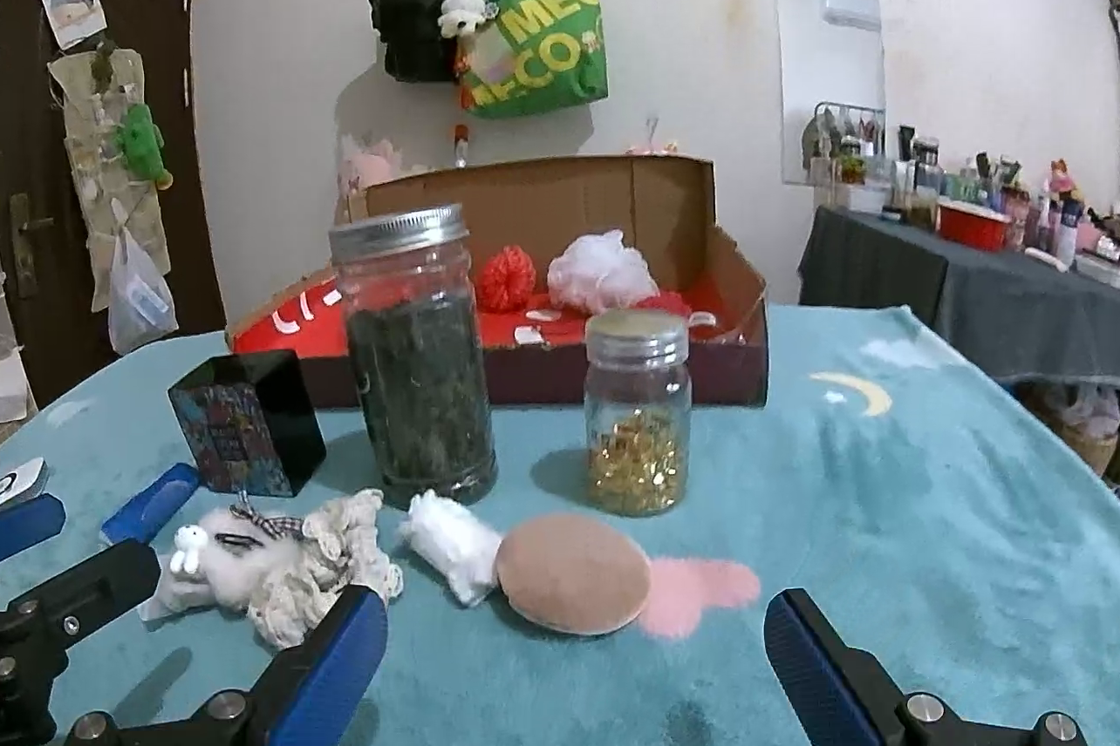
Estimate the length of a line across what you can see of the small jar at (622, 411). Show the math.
Actual size ≈ 4.3 cm
Edges: (584, 411), (691, 411)
Size in the image = 691 − 584 = 107 px
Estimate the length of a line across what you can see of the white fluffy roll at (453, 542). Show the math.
Actual size ≈ 2.6 cm
Edges: (429, 565), (479, 519)
Size in the image = √((479 − 429)² + (565 − 519)²) = 68 px
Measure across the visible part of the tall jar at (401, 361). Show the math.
Actual size ≈ 5.4 cm
Edges: (352, 368), (481, 350)
Size in the image = √((481 − 352)² + (368 − 350)²) = 130 px
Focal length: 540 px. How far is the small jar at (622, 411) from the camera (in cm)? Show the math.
Distance from the camera = focal length × actual size / size in the image = 540 × 4.3 / 107 = 21.7 cm
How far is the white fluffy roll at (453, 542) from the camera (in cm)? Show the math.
Distance from the camera = focal length × actual size / size in the image = 540 × 2.6 / 68 = 20.6 cm
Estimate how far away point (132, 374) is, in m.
0.478
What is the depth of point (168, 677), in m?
0.147
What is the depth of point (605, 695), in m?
0.149
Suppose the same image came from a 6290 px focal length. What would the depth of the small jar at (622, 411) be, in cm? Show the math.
Distance from the camera = focal length × actual size / size in the image = 6290 × 4.3 / 107 = 252.8 cm
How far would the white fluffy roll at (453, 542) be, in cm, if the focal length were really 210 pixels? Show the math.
Distance from the camera = focal length × actual size / size in the image = 210 × 2.6 / 68 = 8.0 cm
